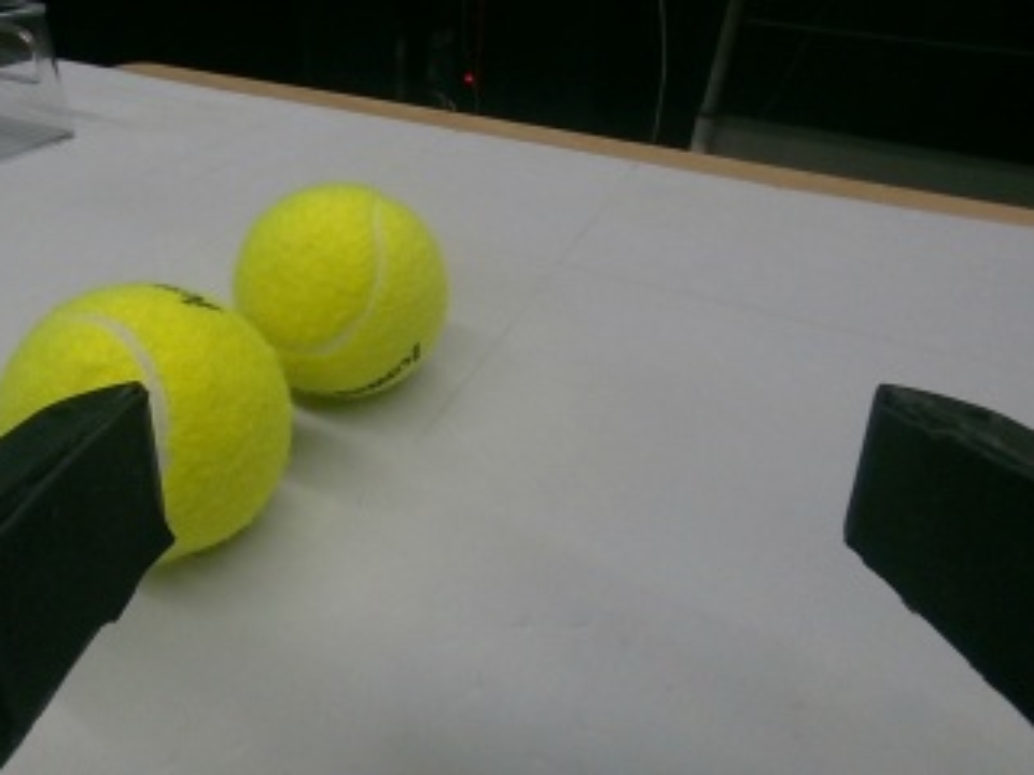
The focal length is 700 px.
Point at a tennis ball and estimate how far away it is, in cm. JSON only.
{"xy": [147, 334], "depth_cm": 14.7}
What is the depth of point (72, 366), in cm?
14.2
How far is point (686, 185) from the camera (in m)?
0.39
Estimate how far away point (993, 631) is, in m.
0.07
